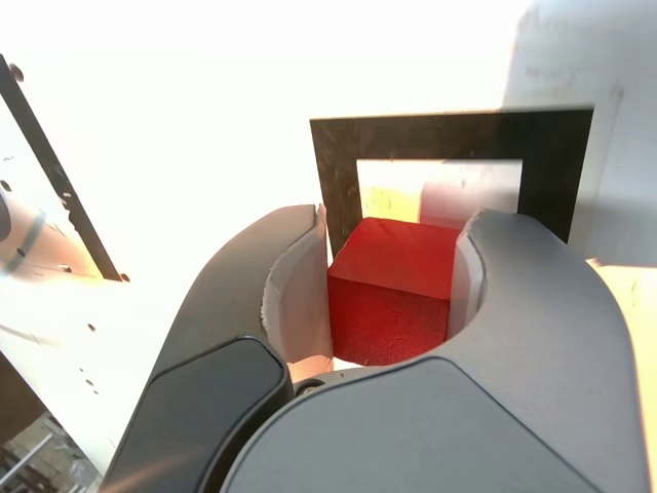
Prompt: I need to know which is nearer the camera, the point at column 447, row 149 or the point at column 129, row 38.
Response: The point at column 447, row 149 is the nearer one.

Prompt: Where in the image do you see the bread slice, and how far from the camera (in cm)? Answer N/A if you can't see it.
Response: N/A

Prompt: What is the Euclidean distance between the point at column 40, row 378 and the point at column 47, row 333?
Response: ~14 centimeters

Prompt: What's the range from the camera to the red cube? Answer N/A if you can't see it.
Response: Its depth is about 12 centimeters.

